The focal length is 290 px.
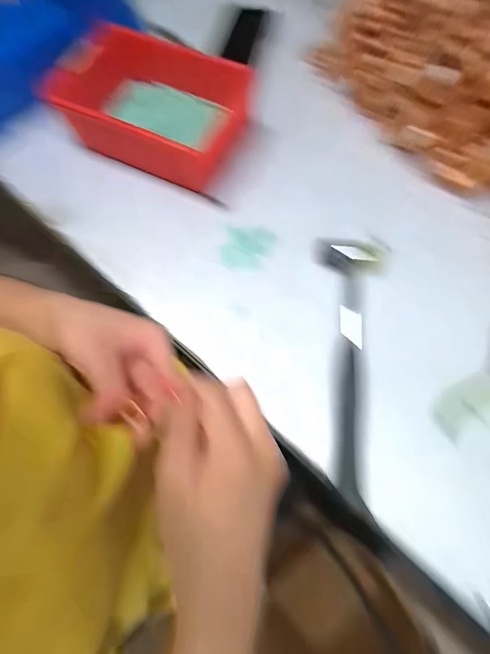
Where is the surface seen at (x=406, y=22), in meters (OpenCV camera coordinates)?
(0.163, -0.307, 0.289)

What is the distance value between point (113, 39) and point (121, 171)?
0.474ft

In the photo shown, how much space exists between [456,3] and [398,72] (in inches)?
2.38

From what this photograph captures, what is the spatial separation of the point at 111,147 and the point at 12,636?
414 mm

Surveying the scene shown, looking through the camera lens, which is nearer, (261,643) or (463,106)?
(463,106)

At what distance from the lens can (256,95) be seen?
0.355 m

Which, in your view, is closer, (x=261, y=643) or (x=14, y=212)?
(x=261, y=643)

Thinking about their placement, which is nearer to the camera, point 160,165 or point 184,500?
point 184,500

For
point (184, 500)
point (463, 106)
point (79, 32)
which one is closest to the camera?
point (184, 500)

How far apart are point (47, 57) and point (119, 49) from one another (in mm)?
87

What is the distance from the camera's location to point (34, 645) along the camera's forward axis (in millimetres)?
152

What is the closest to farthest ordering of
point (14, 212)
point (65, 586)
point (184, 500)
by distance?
point (184, 500)
point (65, 586)
point (14, 212)

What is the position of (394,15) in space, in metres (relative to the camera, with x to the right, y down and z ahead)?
(0.153, -0.319, 0.295)

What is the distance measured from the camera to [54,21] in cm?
34.3

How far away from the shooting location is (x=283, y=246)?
308mm

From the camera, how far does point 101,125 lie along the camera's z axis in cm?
30.0

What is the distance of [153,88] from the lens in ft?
1.215

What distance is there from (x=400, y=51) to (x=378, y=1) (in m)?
0.050

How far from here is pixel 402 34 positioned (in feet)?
0.974

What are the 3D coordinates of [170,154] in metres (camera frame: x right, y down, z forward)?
(-0.075, -0.174, 0.290)

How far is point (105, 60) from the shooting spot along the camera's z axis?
364mm

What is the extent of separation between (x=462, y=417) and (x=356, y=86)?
15.22 inches

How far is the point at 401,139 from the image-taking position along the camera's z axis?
0.327 metres
